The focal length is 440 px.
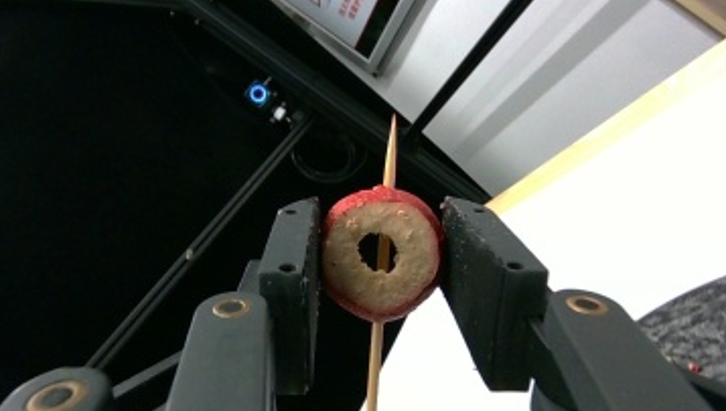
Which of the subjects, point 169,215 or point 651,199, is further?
point 169,215

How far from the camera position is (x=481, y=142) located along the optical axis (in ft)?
5.789

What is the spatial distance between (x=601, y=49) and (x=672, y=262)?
133.7 cm

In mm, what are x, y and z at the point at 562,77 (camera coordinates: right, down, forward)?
(644, -413, 1453)

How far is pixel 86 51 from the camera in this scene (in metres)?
1.371

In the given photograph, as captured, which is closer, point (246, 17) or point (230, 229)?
point (230, 229)

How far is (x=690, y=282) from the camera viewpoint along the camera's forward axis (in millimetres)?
212

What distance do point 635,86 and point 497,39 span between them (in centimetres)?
52.9

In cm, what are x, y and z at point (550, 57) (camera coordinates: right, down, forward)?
(59.6, -47.2, 143.1)

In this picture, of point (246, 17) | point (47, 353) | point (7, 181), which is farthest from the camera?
point (246, 17)

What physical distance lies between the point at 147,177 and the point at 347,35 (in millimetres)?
917

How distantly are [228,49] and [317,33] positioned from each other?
37.5 centimetres

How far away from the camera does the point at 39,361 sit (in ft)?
3.406

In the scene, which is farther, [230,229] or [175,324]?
[230,229]

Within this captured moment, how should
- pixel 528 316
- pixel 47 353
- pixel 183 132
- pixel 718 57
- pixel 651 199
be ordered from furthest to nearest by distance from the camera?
pixel 183 132, pixel 47 353, pixel 718 57, pixel 651 199, pixel 528 316

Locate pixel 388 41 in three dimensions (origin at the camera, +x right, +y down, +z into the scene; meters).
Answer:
(0.091, -0.604, 1.626)

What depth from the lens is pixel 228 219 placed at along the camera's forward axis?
1.332m

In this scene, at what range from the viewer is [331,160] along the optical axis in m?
1.625

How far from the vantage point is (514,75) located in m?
1.530

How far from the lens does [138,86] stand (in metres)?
1.406

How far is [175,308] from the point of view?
1195 mm

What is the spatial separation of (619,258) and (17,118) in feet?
4.957

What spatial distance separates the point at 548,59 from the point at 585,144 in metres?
1.125
